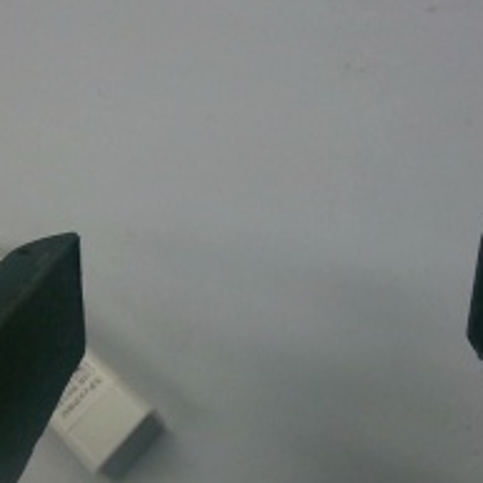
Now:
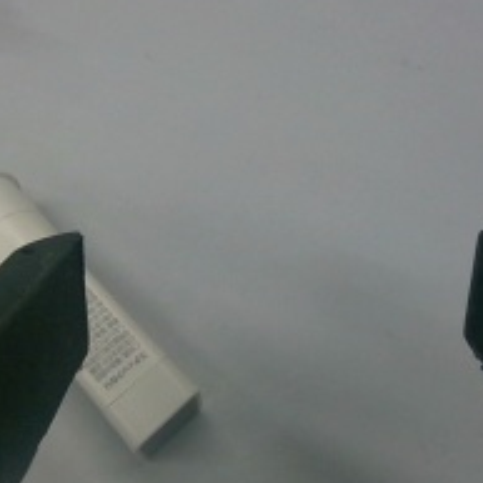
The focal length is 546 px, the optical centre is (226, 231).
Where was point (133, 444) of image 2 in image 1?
[92, 466]
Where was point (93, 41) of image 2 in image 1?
[51, 85]
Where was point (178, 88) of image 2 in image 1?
[132, 120]
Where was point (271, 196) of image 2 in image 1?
[225, 212]
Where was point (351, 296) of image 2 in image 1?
[307, 300]
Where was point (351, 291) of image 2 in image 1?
[307, 295]
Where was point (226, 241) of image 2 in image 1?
[183, 261]
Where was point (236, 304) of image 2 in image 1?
[195, 320]
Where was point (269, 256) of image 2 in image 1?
[225, 270]
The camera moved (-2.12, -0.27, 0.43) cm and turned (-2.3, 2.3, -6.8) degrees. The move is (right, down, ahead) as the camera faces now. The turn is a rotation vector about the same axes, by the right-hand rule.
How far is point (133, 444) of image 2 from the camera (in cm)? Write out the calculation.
In image 1: (92, 466)
Lens distortion: small
With the camera's turn undone = (92, 466) rotated by (2.3, -2.3, 6.8) degrees = (45, 424)
Disparity in x = 45 - 133 = -88 px
Pixels from centre = 45 - 226 = -181 px
Depth = (focal length * move right - pixels from centre * move ahead) / disparity = (546 * (-2.12) - (-181) * 0.43) / (-88) = (-1157.52 - (-77.83)) / (-88) = -1079.69 / (-88) = 12.3 cm
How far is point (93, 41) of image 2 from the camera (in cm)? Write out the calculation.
In image 1: (51, 85)
Lens distortion: small
With the camera's turn undone = (51, 85) rotated by (2.3, -2.3, 6.8) degrees = (45, 38)
Disparity in x = 45 - 93 = -48 px
Pixels from centre = 45 - 226 = -181 px
Depth = (focal length * move right - pixels from centre * move ahead) / disparity = (546 * (-2.12) - (-181) * 0.43) / (-48) = (-1157.52 - (-77.83)) / (-48) = -1079.69 / (-48) = 22.5 cm
